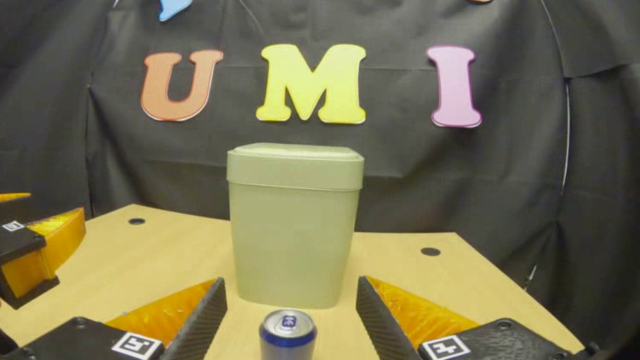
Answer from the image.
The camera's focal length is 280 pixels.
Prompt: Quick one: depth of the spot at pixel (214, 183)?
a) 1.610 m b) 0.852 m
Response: b

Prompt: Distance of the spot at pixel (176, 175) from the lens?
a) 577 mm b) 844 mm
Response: b

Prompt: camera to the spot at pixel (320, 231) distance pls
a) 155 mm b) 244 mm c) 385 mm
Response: c

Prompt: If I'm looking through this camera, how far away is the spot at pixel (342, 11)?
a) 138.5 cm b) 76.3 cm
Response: b

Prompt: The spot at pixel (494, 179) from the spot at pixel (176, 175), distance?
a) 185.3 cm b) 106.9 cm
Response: b

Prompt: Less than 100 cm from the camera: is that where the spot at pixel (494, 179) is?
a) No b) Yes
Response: b

